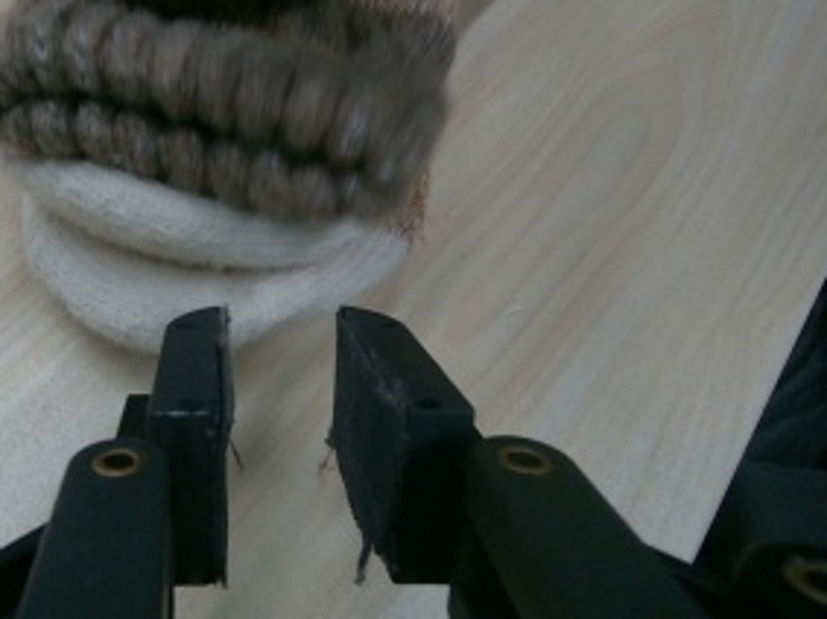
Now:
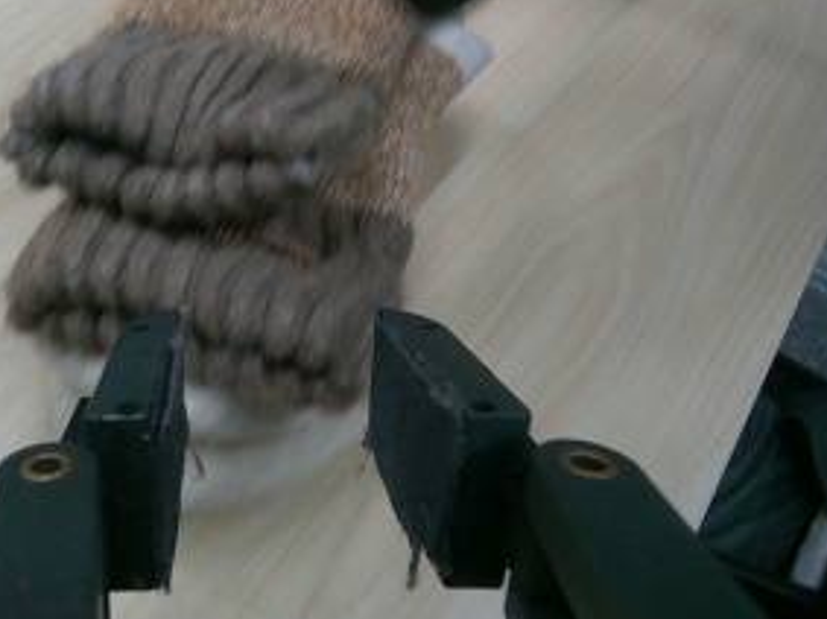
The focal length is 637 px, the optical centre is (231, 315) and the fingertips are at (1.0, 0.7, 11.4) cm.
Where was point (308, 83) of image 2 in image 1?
out of view
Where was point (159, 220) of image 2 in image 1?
out of view
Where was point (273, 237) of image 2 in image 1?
[289, 33]
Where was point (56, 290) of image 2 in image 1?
[21, 67]
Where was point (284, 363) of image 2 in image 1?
[309, 157]
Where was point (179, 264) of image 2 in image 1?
[177, 40]
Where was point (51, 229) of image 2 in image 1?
[17, 7]
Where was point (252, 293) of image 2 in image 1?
[269, 70]
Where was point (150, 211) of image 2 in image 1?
out of view
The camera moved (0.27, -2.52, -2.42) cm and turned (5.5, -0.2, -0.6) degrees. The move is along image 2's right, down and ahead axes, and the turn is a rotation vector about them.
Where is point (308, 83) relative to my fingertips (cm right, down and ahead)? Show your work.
Same point in image 1: out of view, so can't triangulate
Estimated depth: about 14.3 cm
Right of the camera = (x - centre x) * depth / focal length = (308 - 231) * 14.3 / 637 = 1.7 cm
Down from the camera = (y - centre y) * depth / focal length = (83 - 315) * 14.3 / 637 = -5.2 cm
Offset = (right, down, depth) - fingertips = (1.7, -5.2, 14.3) - (1.0, 0.7, 11.4) = (0.7, -5.9, 2.9) cm
Between the fingers? no
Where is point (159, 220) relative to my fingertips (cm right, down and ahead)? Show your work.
Same point in image 1: out of view, so can't triangulate
Estimated depth: about 13.8 cm
Right of the camera = (x - centre x) * depth / focal length = (159 - 231) * 13.8 / 637 = -1.6 cm
Down from the camera = (y - centre y) * depth / focal length = (220 - 315) * 13.8 / 637 = -2.1 cm
Offset = (right, down, depth) - fingertips = (-1.6, -2.1, 13.8) - (1.0, 0.7, 11.4) = (-2.6, -2.8, 2.4) cm
Between the fingers? no
